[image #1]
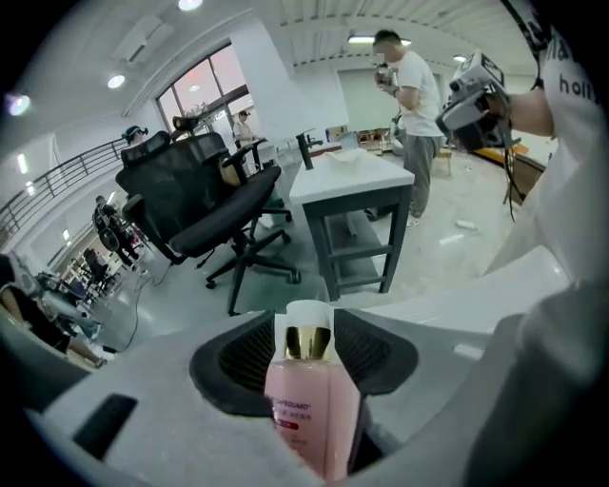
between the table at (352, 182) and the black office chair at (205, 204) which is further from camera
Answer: the black office chair
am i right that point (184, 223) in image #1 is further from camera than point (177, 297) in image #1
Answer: no
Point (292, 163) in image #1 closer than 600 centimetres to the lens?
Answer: yes
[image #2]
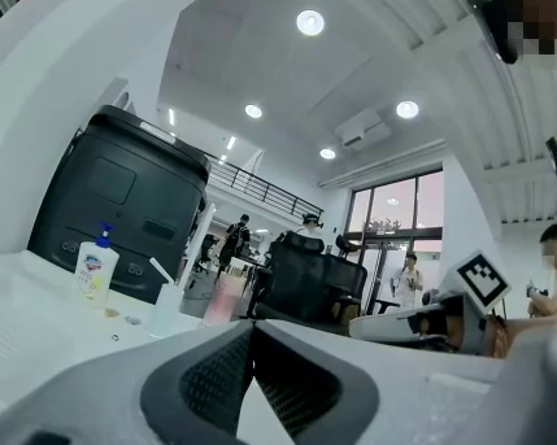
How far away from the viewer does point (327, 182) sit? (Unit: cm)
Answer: 729.7 centimetres
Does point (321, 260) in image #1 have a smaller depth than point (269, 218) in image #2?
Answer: yes
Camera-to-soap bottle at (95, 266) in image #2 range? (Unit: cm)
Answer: 31.6 centimetres
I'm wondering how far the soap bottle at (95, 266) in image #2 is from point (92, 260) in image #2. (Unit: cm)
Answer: 1.6 centimetres
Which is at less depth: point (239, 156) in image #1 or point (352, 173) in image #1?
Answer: point (352, 173) in image #1
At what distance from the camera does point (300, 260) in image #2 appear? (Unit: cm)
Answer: 160.4 centimetres
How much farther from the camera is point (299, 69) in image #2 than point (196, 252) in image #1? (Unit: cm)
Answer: 388.7 centimetres
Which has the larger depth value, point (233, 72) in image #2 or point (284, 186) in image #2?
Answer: point (284, 186) in image #2
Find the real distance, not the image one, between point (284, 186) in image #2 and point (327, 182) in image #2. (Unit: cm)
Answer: 165.4 centimetres
